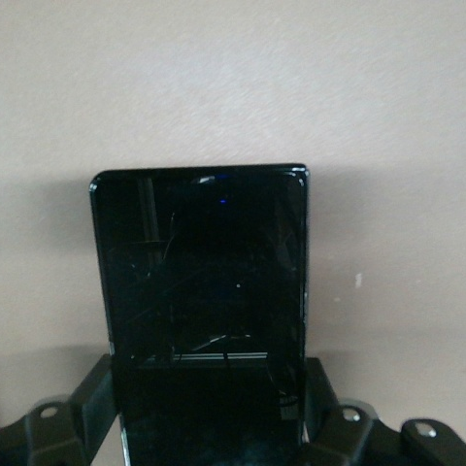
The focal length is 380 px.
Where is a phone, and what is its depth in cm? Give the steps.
Position in the image: (201, 247)
Edge pixels: (107, 315), (306, 315)
Size in the image = 306 - 107 = 199 px
Actual size ≈ 6.9 cm
Distance from the camera = focal length × actual size / size in the image = 380 × 6.9 / 199 = 13.2 cm
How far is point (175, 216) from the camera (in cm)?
12.0
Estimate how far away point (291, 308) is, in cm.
12.9
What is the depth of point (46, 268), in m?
0.15
